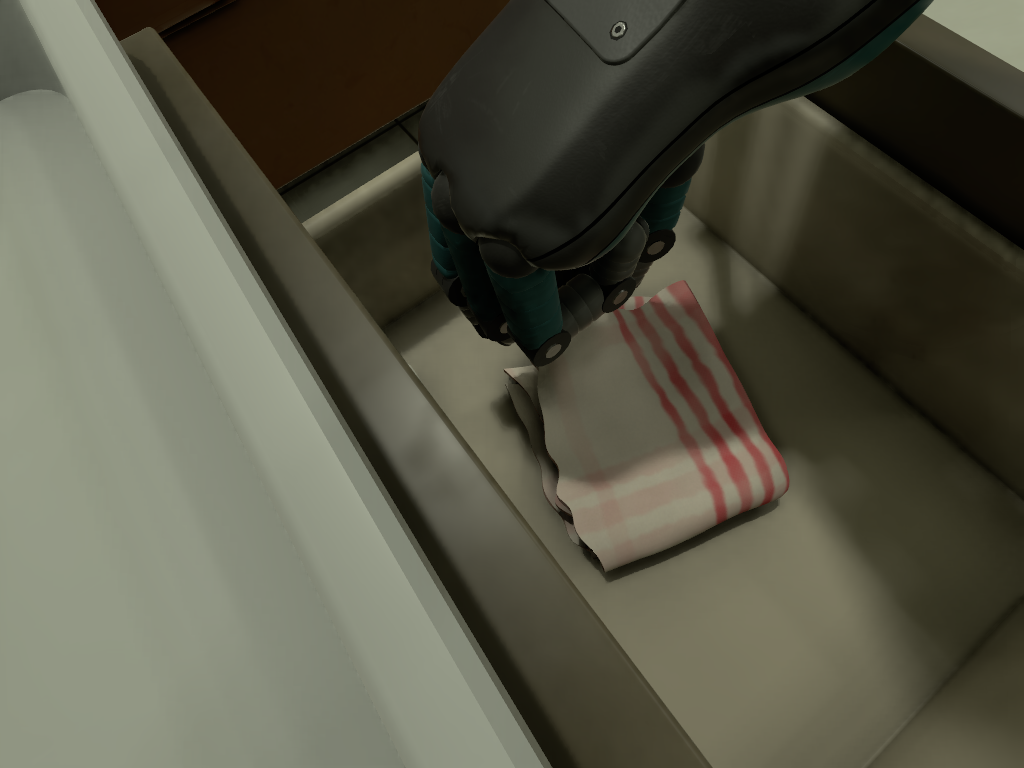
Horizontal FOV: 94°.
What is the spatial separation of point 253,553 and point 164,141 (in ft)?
0.243

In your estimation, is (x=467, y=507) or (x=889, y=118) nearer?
(x=467, y=507)

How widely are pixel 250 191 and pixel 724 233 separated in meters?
0.241

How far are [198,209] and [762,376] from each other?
0.247 m

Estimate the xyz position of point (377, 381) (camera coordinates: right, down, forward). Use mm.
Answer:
(-28, -1, 100)

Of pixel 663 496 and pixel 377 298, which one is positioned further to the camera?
pixel 377 298

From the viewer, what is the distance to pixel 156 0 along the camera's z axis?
0.365 meters

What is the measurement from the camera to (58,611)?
8.5cm

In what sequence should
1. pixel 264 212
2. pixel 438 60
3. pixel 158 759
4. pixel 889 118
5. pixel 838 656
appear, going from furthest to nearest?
pixel 438 60 → pixel 838 656 → pixel 889 118 → pixel 264 212 → pixel 158 759

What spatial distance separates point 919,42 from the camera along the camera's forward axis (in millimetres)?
160

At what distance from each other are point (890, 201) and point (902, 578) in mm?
161

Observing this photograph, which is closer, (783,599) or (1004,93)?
(1004,93)

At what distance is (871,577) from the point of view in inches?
8.30

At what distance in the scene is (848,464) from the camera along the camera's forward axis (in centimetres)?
22.7

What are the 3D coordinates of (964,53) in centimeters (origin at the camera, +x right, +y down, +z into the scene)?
(15.0, -10.9, 15.7)

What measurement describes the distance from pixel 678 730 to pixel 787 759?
170 mm

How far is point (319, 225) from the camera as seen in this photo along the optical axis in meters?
0.187

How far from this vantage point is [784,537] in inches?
8.59

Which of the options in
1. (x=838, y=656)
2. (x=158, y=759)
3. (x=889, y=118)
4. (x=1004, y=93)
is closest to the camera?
(x=158, y=759)

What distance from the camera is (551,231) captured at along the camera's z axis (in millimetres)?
100

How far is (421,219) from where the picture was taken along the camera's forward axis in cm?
21.9

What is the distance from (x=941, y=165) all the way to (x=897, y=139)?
18 mm

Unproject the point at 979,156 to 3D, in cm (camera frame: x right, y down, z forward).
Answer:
(15.9, -7.7, 16.2)
